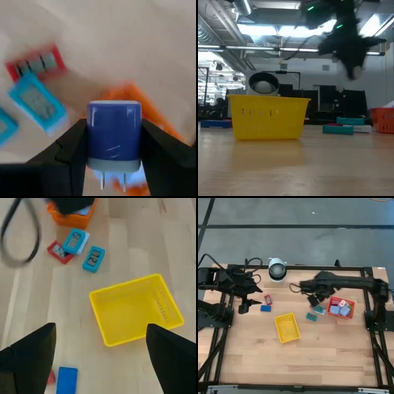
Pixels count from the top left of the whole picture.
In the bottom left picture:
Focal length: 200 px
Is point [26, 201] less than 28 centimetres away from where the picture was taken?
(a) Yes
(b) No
(b)
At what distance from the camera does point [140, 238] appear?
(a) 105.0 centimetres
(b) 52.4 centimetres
(b)
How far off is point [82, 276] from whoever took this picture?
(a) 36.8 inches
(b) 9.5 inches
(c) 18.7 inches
(c)
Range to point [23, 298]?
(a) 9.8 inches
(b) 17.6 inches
(b)
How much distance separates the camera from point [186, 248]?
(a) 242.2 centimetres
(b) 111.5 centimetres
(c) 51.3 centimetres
(c)
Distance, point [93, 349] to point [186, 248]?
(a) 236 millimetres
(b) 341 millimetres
(b)
